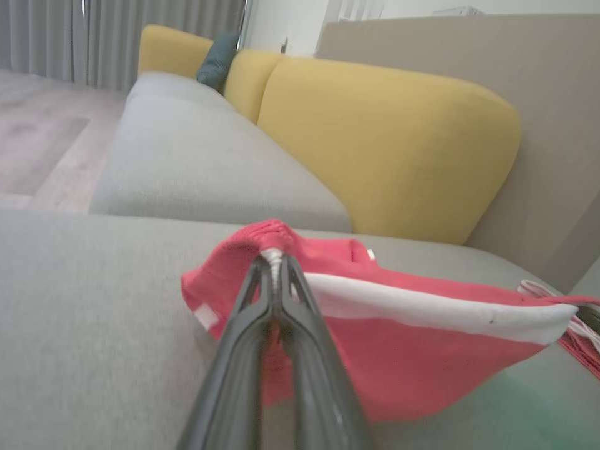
**Which of these is closer to the viewer: point x=227, y=134 or point x=570, y=180? Format: JSON**
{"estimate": "point x=570, y=180"}

**Estimate depth: point x=363, y=77. (Unit: meters) Format: JSON**
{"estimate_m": 0.893}

**In this image, which is closer: point x=184, y=60 or point x=238, y=183? Format: JSON**
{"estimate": "point x=238, y=183"}

**Which is the more faraway one, point x=33, y=232 or point x=550, y=40? Format: JSON**
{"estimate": "point x=550, y=40"}

**What's the spatial distance between point x=227, y=134 and point x=238, y=183 in meters? Format: JSON**
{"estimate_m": 0.364}

